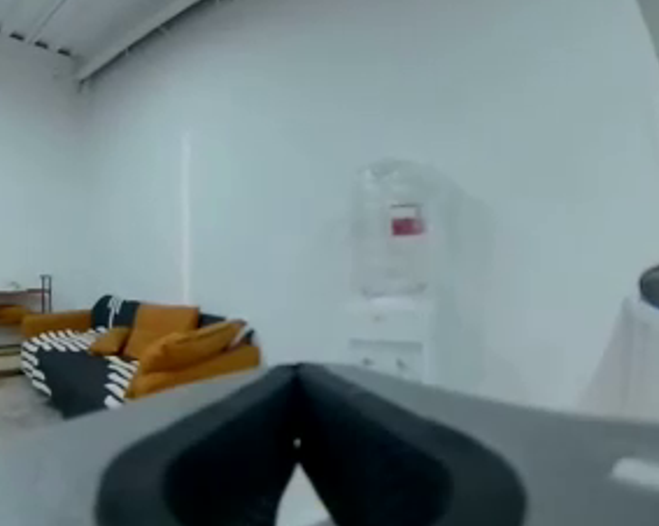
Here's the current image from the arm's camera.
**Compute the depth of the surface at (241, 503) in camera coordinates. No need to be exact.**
0.09 meters

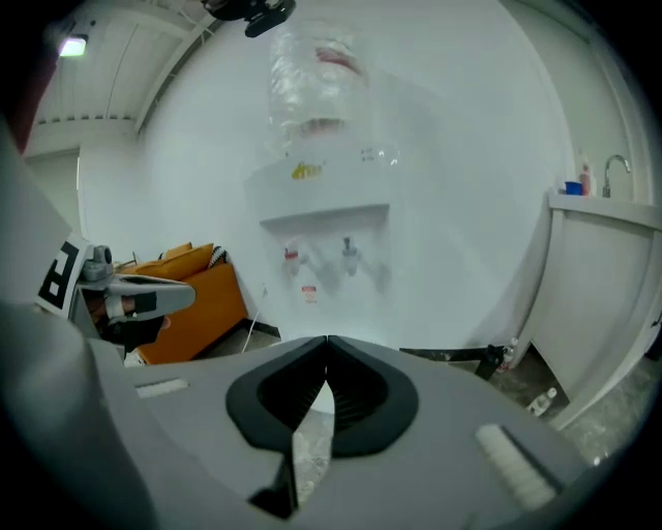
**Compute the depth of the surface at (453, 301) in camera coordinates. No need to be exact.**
0.52 meters

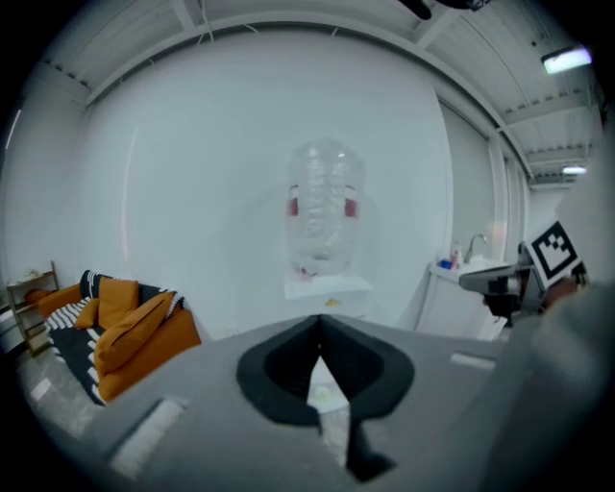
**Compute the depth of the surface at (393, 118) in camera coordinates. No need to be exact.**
0.71 meters

